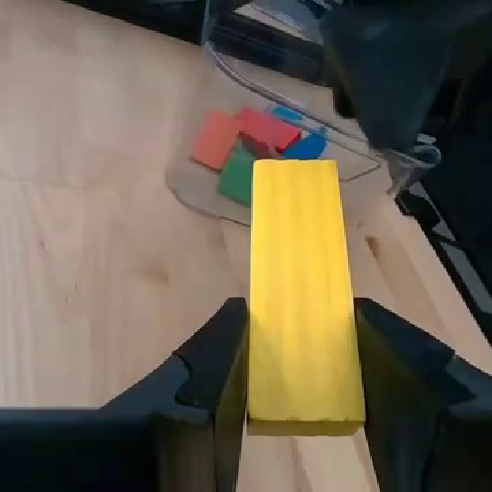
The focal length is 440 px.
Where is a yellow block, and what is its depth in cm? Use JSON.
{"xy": [306, 402], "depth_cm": 8.9}
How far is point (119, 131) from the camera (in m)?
0.33
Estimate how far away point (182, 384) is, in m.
0.07
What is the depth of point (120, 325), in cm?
23.4
